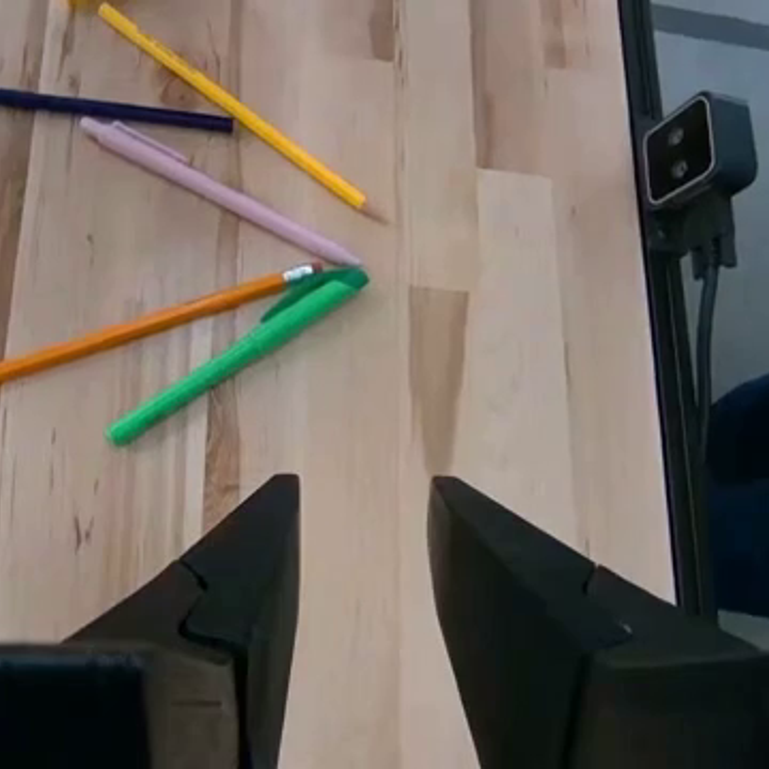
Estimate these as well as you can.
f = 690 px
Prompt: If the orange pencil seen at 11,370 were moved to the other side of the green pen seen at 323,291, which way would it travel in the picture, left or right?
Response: Right.

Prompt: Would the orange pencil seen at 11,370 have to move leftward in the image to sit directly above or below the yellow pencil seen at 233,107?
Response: No.

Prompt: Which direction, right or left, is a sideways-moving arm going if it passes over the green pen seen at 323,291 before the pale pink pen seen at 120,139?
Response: Left.

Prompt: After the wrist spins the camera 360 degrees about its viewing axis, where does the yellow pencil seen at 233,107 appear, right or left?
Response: Left.

